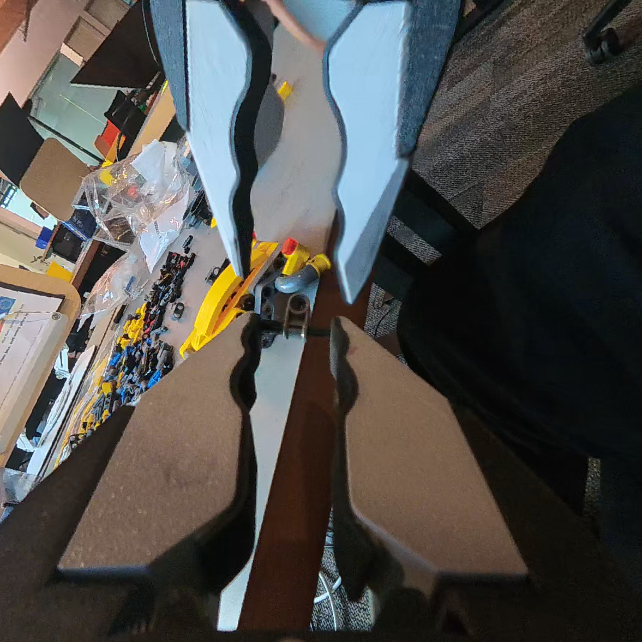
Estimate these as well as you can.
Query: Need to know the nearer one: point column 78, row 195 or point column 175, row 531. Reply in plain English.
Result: It's point column 175, row 531.
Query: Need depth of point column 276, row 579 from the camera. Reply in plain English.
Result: It's 15.2 cm away.
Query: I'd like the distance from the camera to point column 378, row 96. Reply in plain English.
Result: About 14.6 cm.
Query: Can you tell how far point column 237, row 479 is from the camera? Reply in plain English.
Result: 7.4 cm, roughly.
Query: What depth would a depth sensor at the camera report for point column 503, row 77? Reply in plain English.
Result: 137.5 cm.
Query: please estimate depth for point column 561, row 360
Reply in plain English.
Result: 25.0 cm or so.
